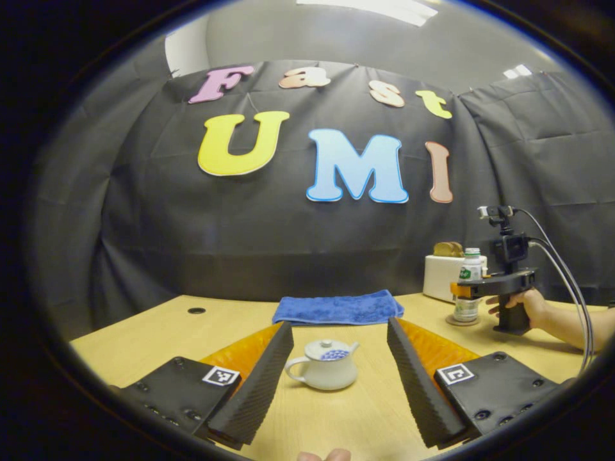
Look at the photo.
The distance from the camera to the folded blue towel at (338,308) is 20.4in.
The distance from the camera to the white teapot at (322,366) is 8.2in.
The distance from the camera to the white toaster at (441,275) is 22.1in.
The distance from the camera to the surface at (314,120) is 28.0in.
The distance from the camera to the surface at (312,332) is 16.9in.
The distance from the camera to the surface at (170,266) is 25.6in.
